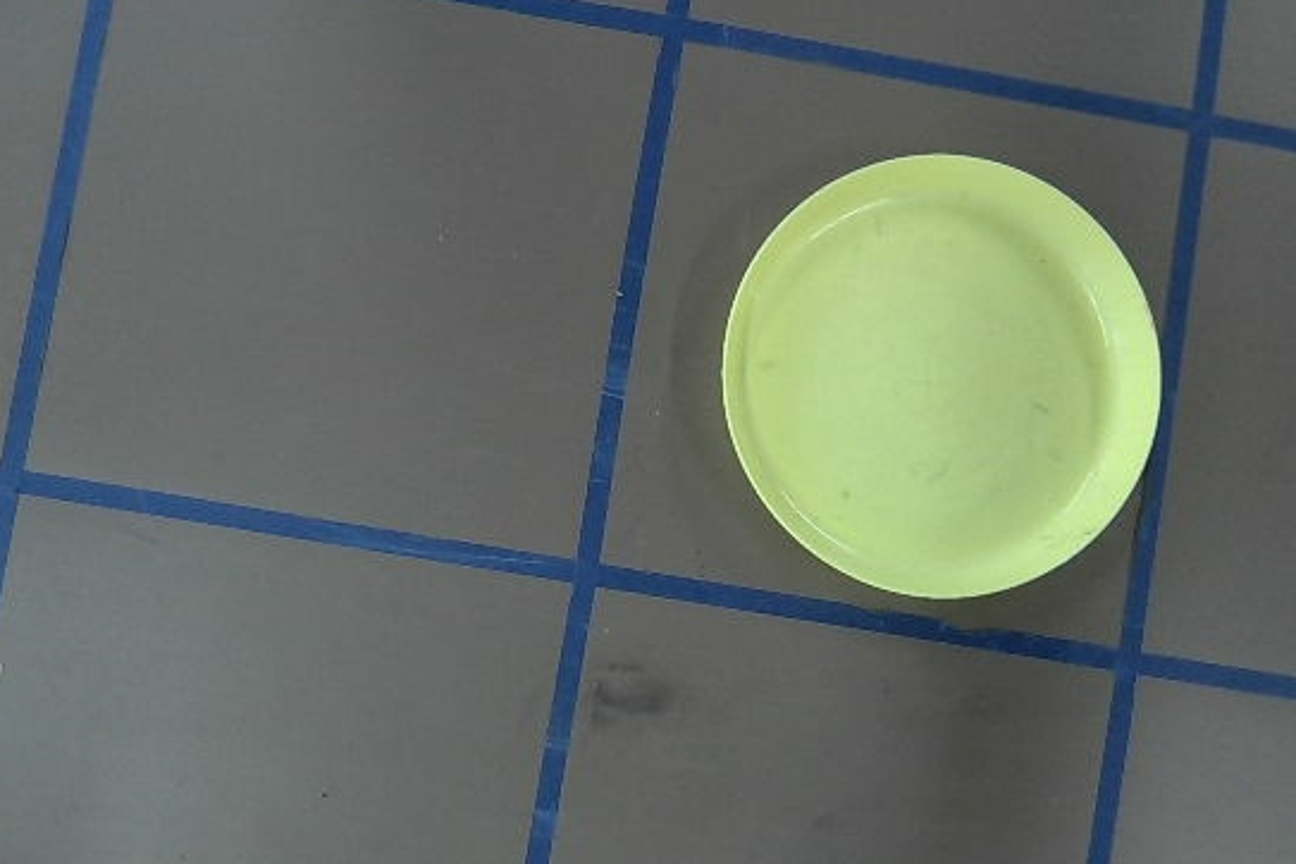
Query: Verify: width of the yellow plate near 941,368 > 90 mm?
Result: yes
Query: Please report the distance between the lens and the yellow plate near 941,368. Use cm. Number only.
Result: 47.2
